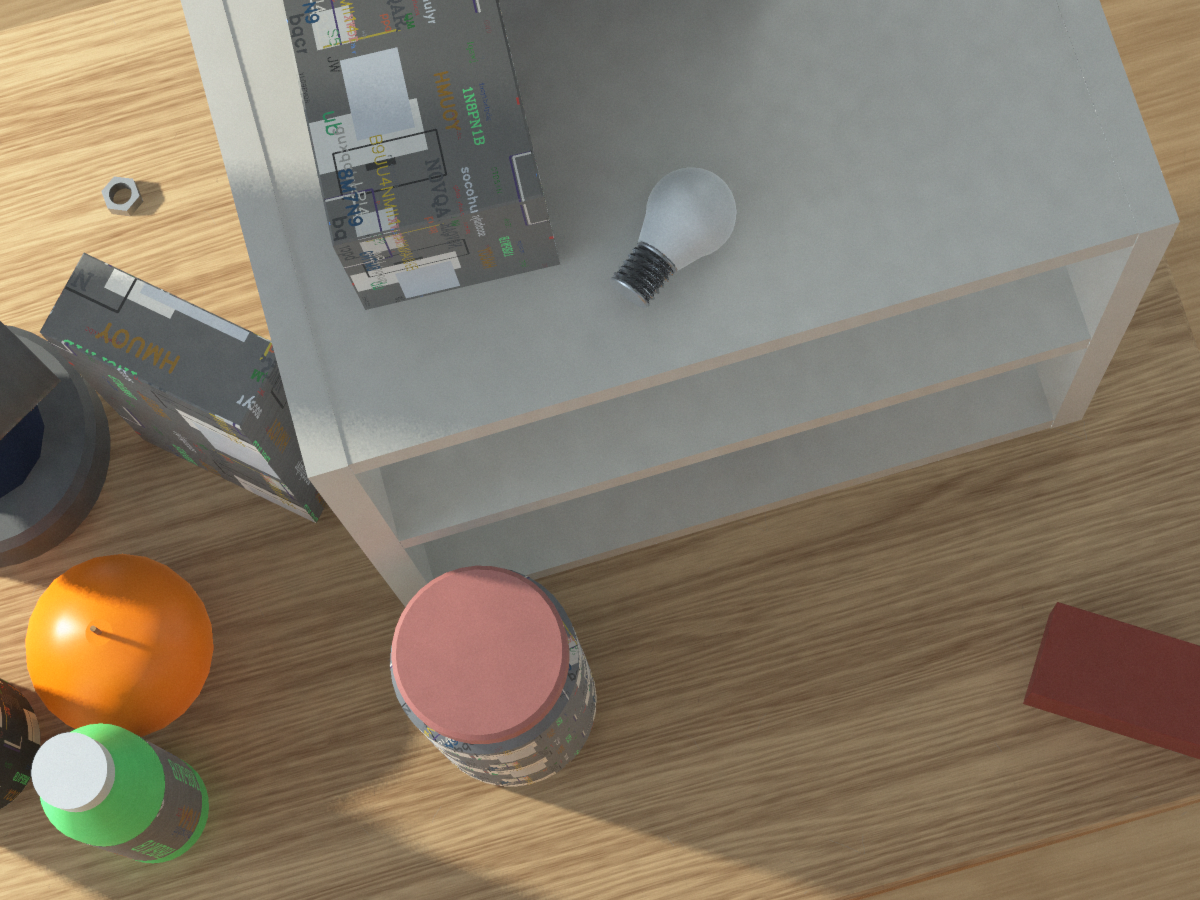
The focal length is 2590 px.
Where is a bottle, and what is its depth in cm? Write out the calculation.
Location: (120, 793)
Endpoints: (93, 845), (145, 740)
Span in pixels = sqrt((145 - 93)**2 + (845 - 740)**2) = 117 px
True span ~ 4.7 cm
Distance = focal length * true span / span in pixels = 2590 * 4.7 / 117 = 104.0 cm
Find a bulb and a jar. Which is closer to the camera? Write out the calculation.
Bulb: at (676, 231), depth ~ 88.3 cm
Jar: at (494, 675), depth ~ 101.4 cm
Comparison: 88.3 < 101.4
Closer to the camera: bulb
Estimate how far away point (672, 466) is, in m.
1.038
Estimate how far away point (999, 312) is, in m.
1.035
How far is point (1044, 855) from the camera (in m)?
1.885
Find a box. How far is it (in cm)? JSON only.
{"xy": [184, 380], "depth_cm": 101.4}
